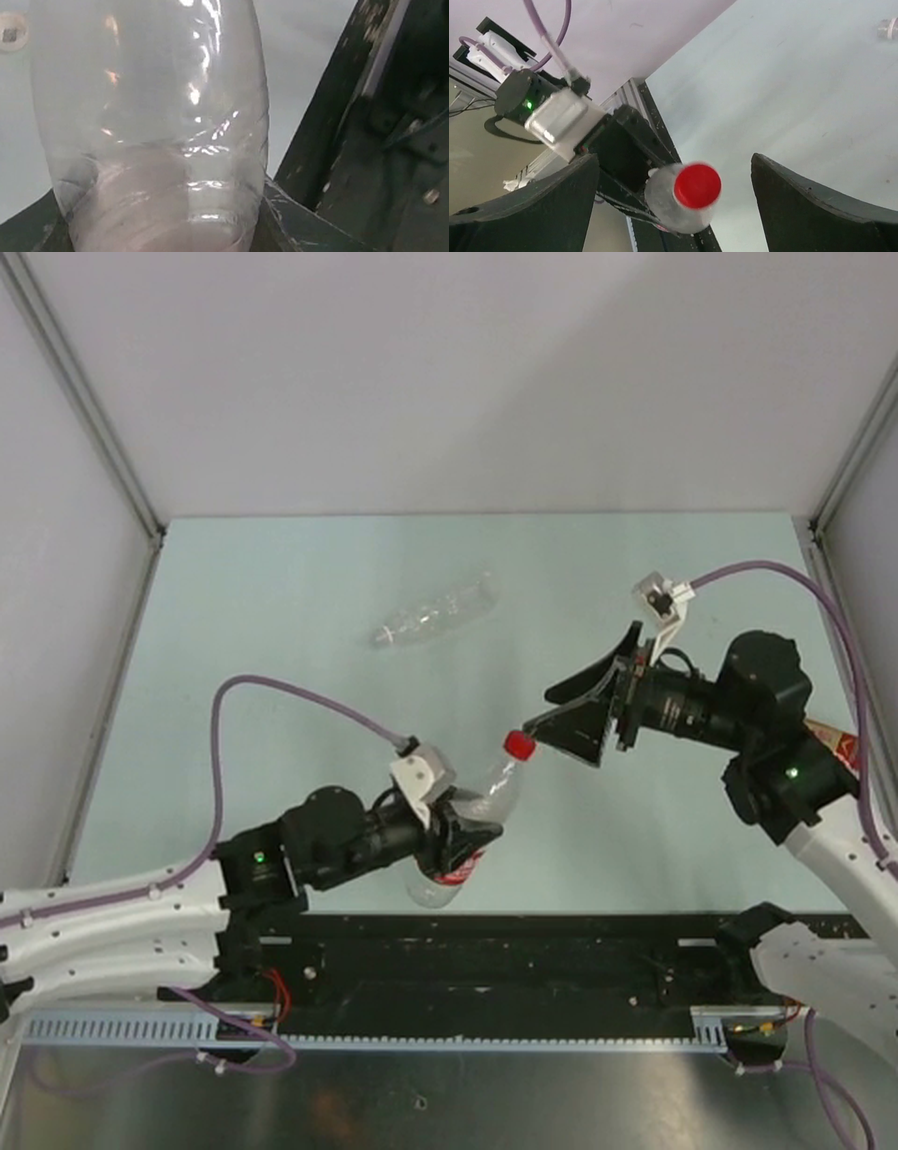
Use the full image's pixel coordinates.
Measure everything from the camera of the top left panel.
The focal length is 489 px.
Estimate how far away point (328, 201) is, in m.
0.36
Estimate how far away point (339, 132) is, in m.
0.39
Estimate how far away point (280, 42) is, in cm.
43.1
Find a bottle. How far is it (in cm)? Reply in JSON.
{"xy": [150, 38], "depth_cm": 9.2}
